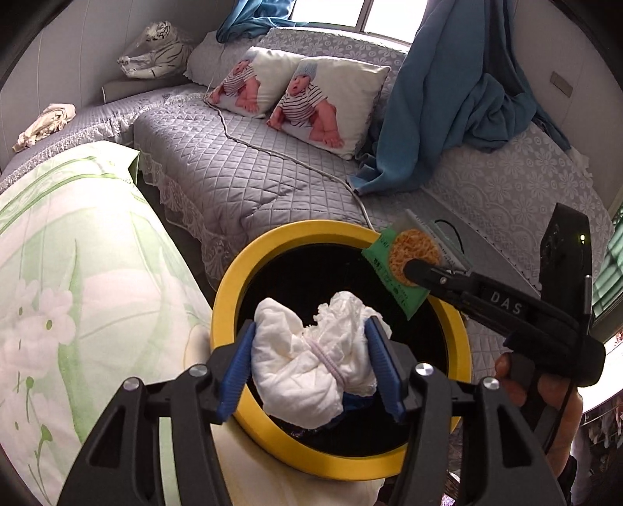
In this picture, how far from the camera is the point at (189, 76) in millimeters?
1253 mm
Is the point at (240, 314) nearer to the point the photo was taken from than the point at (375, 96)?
yes
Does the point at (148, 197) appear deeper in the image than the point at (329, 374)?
yes
